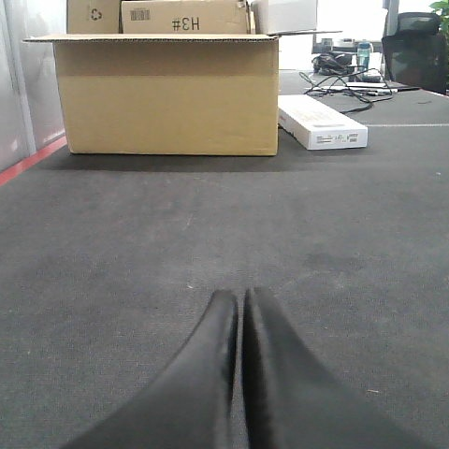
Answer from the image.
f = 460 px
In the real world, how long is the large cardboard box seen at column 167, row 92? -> About 43.6 centimetres.
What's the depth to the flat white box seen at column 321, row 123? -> About 108.8 centimetres.
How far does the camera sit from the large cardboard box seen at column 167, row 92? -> About 92.4 centimetres.
